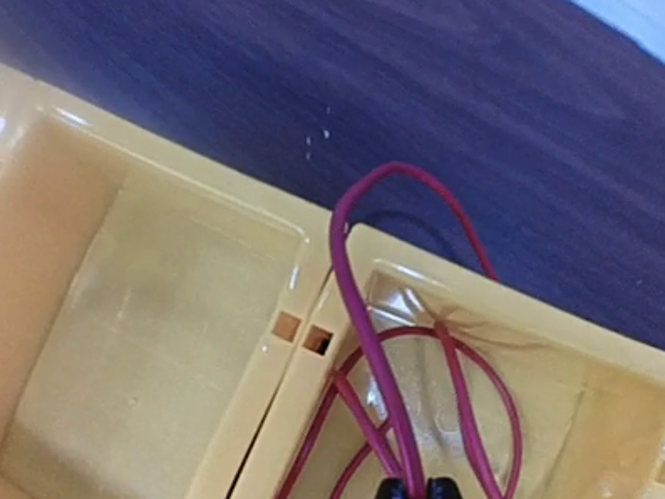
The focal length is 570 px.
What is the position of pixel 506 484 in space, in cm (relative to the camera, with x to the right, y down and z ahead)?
(6.8, 9.7, 21.1)

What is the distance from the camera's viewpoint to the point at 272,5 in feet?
0.87

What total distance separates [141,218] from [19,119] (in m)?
0.08

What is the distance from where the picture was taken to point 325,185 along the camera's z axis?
0.800 feet

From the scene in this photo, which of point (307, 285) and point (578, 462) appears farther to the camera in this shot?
point (578, 462)

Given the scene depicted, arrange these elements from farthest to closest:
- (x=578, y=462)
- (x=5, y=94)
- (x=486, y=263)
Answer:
(x=486, y=263), (x=578, y=462), (x=5, y=94)

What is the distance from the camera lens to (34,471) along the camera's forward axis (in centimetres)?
21.7

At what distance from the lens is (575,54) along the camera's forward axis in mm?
255

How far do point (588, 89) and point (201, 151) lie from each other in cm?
18.7

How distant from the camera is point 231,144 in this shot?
25.0 cm

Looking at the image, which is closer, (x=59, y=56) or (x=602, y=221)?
(x=602, y=221)

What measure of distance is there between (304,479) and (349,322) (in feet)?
0.32

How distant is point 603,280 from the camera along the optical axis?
0.23m

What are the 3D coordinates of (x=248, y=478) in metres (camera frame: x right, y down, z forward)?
(-0.023, 0.061, 0.144)

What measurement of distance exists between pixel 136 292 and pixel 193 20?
0.14 m

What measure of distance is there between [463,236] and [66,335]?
17.8 centimetres

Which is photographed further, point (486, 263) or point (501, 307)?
point (486, 263)

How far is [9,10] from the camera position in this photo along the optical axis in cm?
27.4

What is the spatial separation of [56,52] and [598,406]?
0.31 m

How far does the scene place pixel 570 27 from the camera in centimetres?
25.9

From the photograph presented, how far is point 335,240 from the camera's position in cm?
15.2

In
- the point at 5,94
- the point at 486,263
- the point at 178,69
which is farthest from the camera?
the point at 178,69

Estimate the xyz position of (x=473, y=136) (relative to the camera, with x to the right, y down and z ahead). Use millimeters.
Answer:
(63, -51, 247)
